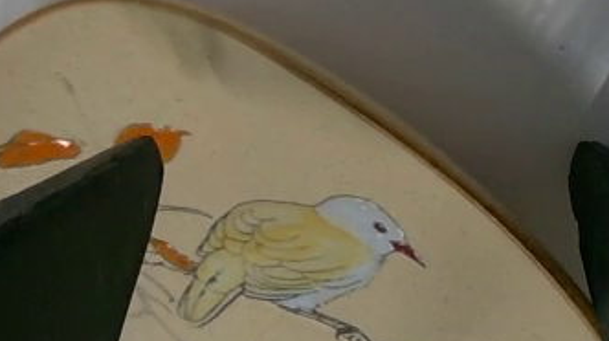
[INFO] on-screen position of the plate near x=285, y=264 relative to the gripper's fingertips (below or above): below
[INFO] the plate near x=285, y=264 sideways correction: left: 22 millimeters
